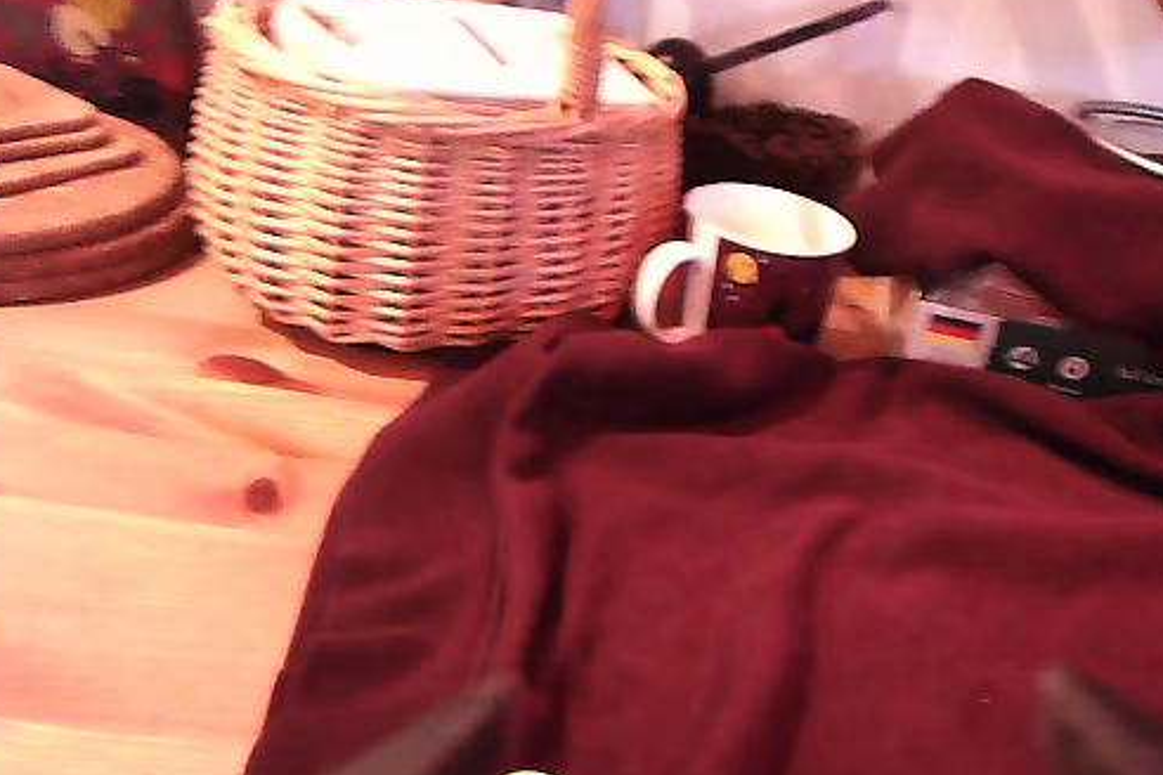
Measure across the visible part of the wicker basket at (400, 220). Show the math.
True span: about 22.8 cm
Opposite edges: (199, 224), (676, 80)
Span in pixels = sqrt((676 - 199)^2 + (224 - 80)^2) = 498 px
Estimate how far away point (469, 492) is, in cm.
39.9
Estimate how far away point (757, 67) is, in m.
0.715
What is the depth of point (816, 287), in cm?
51.0
